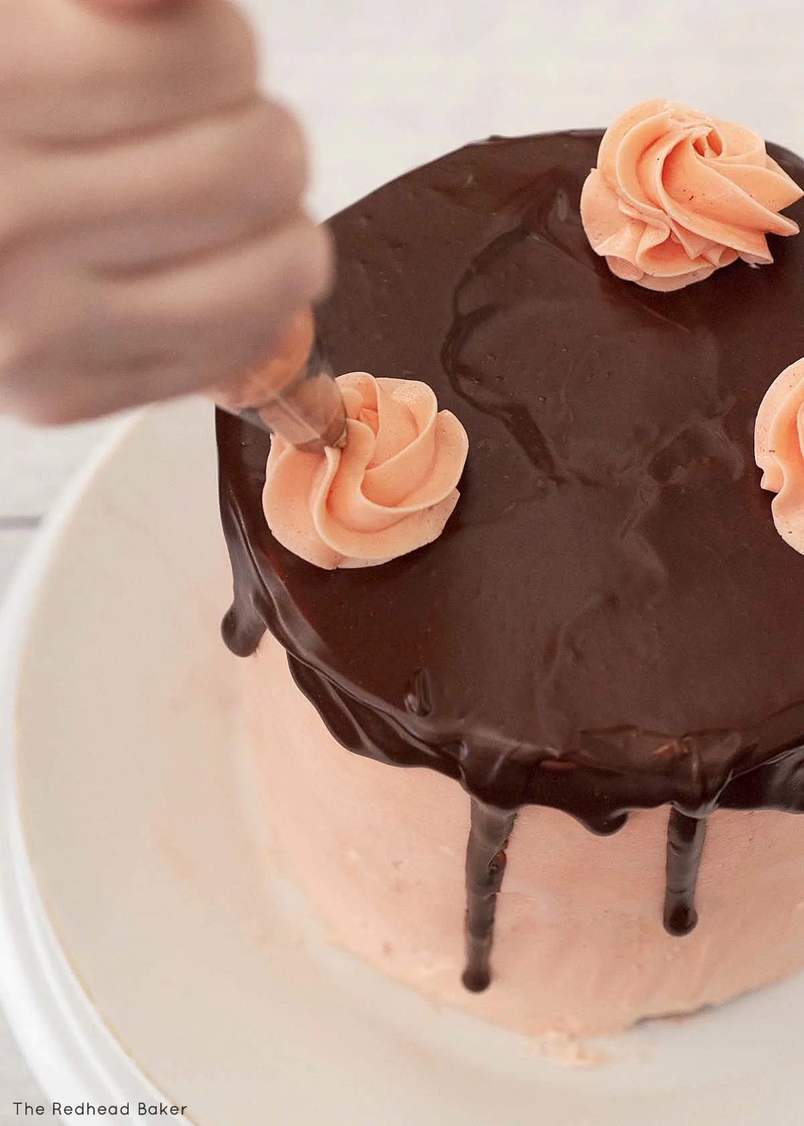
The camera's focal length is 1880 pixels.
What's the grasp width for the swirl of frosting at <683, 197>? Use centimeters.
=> ~5.2 centimeters.
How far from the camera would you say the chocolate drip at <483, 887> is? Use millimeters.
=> ~431 millimeters.
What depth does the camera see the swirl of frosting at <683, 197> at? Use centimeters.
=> ~44.4 centimeters.
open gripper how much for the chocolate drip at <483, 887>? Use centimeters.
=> ~0.7 centimeters.
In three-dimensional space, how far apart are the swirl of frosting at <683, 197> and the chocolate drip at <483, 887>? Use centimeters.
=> ~16.8 centimeters.
